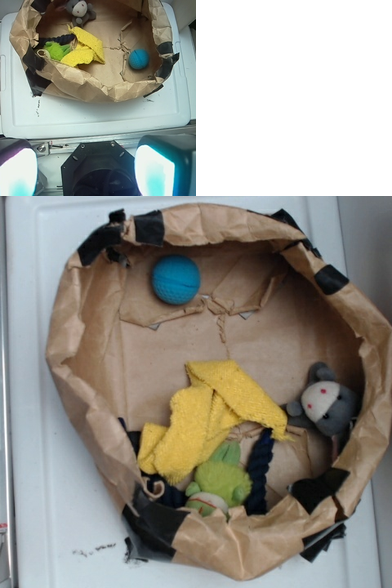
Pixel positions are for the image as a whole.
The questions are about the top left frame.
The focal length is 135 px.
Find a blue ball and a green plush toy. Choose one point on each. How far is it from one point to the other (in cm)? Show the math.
Blue ball: at (139, 58), depth ~ 26.1 cm
Green plush toy: at (55, 50), depth ~ 27.1 cm
Offset in the image plane ~ 16.6 cm
Depth offset = 27.1 - 26.1 = 1.0 cm
Total distance = sqrt(offset in the image plane**2 + depth offset**2) = sqrt(16.6**2 + 1.0**2) = 16.6 cm
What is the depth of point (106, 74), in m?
0.303
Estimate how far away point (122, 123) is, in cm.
28.6
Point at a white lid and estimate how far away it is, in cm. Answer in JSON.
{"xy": [92, 114], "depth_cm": 28.9}
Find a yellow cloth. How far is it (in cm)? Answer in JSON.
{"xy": [82, 51], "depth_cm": 26.2}
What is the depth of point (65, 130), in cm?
28.4
